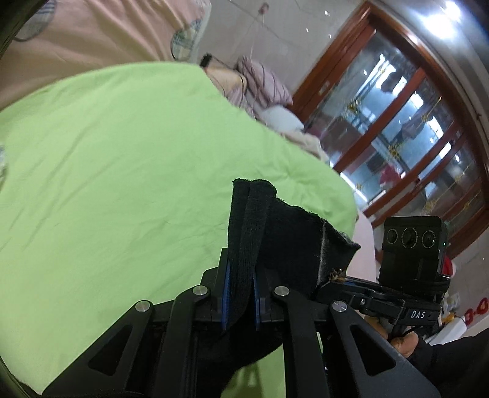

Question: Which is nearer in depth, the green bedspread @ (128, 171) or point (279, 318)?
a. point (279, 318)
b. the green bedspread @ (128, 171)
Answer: a

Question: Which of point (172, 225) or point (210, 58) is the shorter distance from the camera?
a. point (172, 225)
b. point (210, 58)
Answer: a

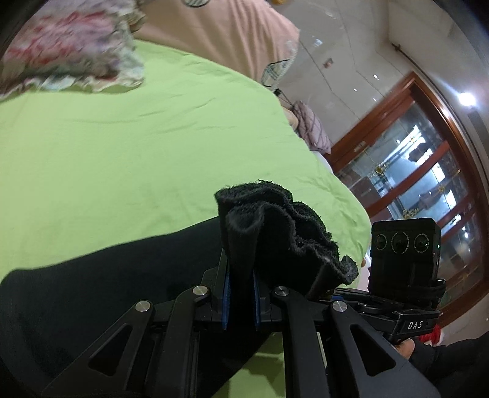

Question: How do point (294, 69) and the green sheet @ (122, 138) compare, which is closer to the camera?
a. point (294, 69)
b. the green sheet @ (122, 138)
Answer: b

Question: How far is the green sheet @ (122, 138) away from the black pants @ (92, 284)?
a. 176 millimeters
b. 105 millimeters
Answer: a

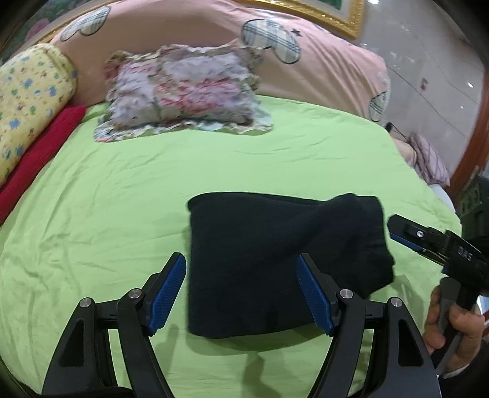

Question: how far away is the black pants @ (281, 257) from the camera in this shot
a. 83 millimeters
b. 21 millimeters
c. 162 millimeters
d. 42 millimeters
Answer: c

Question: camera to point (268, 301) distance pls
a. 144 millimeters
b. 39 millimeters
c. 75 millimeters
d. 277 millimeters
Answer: a

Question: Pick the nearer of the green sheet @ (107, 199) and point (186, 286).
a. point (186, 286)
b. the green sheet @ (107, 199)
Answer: a

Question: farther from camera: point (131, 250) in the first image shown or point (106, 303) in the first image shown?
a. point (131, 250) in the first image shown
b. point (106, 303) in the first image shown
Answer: a

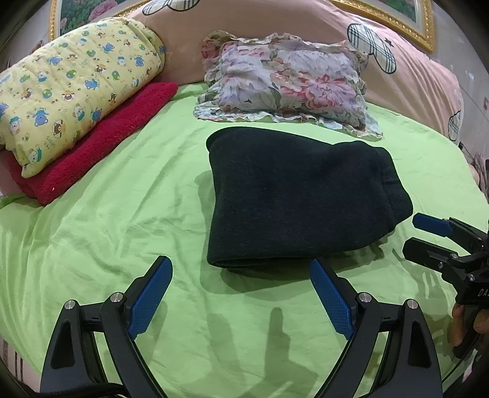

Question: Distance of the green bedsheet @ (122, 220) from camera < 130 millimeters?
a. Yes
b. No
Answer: b

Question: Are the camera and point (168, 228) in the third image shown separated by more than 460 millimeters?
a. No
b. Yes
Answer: a

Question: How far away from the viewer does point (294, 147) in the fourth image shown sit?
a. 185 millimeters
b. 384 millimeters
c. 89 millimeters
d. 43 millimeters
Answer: a

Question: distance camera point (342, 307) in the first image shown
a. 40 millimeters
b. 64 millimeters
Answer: b

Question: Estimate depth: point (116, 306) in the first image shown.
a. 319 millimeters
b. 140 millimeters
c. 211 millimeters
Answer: b

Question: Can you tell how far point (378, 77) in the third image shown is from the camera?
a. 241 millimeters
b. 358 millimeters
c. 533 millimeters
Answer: c

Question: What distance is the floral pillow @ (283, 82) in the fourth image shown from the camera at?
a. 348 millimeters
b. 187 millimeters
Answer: a

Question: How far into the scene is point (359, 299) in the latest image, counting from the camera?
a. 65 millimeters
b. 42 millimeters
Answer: a

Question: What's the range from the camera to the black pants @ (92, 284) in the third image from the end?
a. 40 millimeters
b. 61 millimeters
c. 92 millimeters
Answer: c

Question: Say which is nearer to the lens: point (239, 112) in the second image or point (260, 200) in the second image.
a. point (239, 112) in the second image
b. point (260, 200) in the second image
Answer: b

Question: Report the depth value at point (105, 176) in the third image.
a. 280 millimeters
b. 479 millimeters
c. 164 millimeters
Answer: a

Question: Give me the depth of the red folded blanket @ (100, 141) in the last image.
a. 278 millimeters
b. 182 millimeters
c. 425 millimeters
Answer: a

